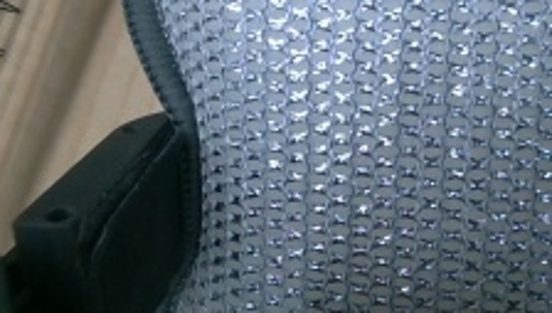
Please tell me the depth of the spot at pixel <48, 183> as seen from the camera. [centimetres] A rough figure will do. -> Roughly 18 centimetres.
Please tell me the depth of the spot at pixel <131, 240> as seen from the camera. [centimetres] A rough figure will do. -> Roughly 7 centimetres.
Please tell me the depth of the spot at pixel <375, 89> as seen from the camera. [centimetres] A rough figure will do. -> Roughly 7 centimetres.
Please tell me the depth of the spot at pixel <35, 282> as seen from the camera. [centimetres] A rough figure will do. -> Roughly 7 centimetres.
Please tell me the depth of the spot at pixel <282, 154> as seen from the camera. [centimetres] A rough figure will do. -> Roughly 8 centimetres.
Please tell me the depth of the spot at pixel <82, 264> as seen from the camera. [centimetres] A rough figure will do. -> Roughly 7 centimetres.
